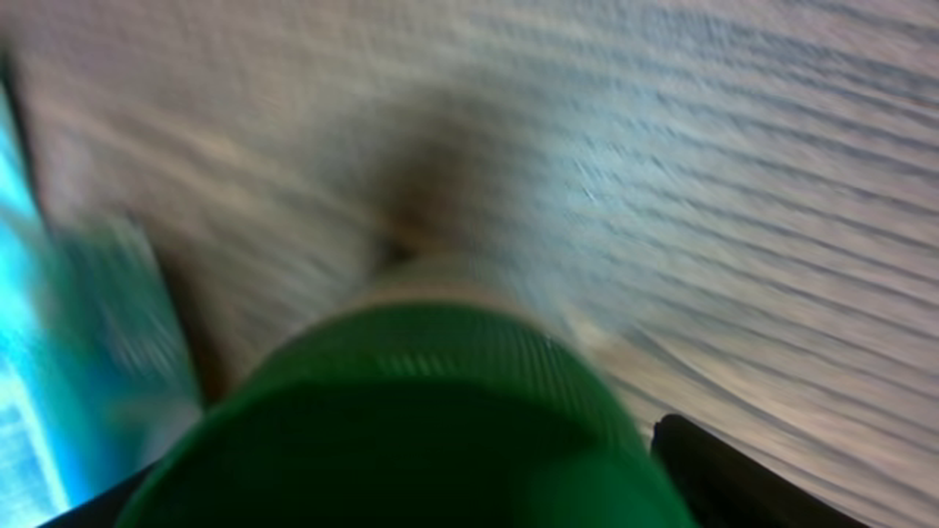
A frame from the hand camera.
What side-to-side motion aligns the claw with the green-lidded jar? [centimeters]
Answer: To line the gripper up with the green-lidded jar, it needs to move 0.5 cm to the left.
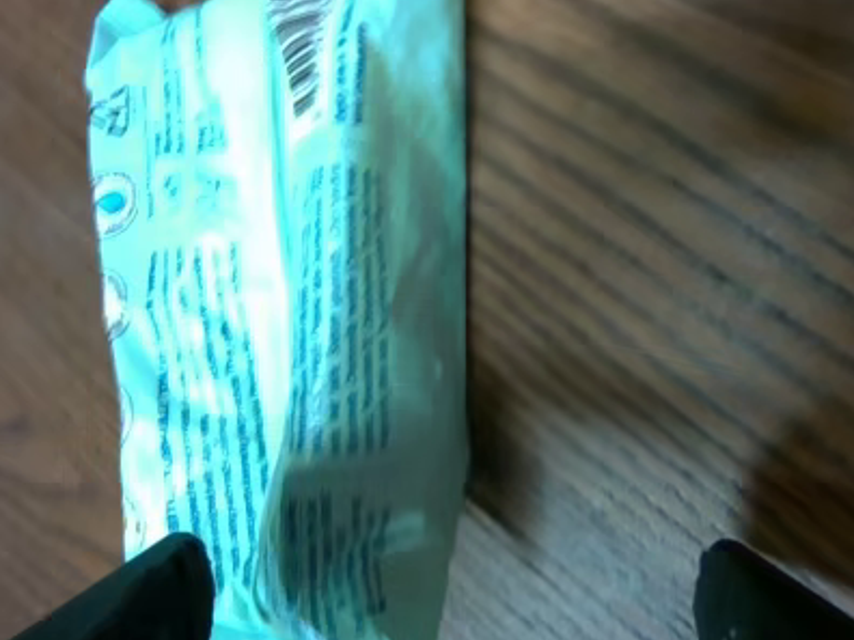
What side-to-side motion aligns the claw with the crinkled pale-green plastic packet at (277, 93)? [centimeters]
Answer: To line the gripper up with the crinkled pale-green plastic packet, it needs to move 2.7 cm to the left.
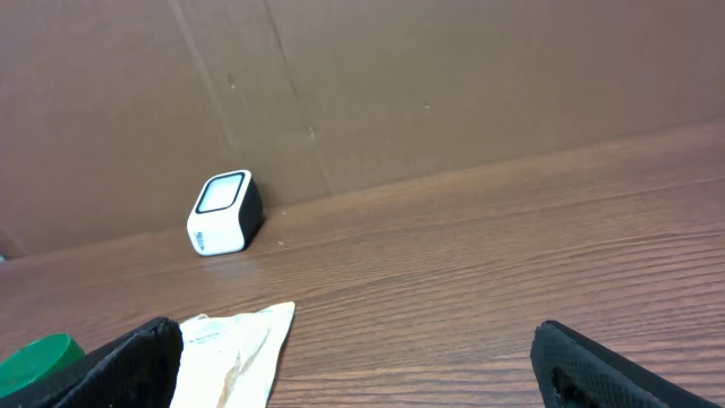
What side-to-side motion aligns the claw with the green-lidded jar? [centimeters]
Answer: To line the gripper up with the green-lidded jar, it needs to move 25.4 cm to the left.
